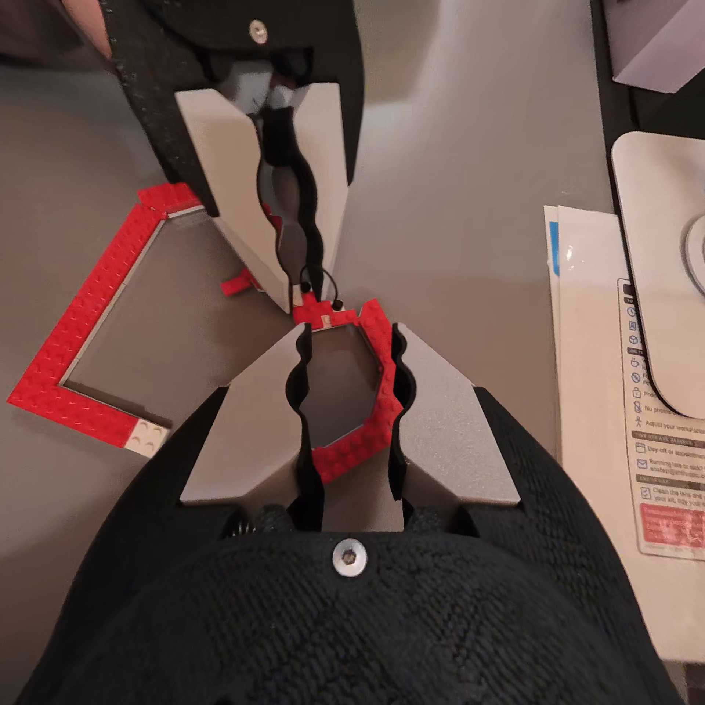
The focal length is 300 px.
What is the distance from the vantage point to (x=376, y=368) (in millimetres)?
184

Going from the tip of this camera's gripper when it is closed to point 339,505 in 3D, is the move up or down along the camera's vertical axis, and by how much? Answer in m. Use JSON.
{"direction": "down", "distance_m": 0.099}

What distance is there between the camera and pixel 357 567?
2.04 inches

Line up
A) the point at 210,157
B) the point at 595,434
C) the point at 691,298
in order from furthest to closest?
1. the point at 691,298
2. the point at 595,434
3. the point at 210,157

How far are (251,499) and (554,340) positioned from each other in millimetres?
213

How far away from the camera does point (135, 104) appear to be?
98 mm

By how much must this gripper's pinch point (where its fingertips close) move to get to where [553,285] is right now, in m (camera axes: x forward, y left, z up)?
(0.055, -0.142, 0.034)

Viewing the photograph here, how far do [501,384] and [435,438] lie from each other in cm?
13.6

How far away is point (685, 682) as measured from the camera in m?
0.165

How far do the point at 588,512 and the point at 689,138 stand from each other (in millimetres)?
362

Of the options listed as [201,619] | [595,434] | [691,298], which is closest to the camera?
[201,619]

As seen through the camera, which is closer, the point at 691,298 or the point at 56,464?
the point at 56,464

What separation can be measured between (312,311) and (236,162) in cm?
8.1

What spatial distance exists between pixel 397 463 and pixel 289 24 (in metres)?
0.154

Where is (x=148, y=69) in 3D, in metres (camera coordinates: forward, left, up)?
(0.096, 0.066, 0.092)

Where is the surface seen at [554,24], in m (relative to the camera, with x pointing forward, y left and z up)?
(0.261, -0.178, 0.290)

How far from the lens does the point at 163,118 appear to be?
0.337 ft

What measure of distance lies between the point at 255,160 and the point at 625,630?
0.167m

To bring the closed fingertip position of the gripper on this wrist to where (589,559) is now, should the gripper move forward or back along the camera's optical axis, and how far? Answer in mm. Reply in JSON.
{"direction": "back", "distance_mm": 100}

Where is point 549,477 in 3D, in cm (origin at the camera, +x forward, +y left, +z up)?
(6.7, -4.4, -2.8)

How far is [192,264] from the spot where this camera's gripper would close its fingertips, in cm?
11.2

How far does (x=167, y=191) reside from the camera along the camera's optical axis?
0.593ft

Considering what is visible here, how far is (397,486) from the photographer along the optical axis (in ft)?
0.250

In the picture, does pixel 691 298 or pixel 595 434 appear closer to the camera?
pixel 595 434

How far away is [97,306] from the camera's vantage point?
16.7 centimetres

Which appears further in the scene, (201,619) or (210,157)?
(210,157)

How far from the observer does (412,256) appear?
20.2 cm
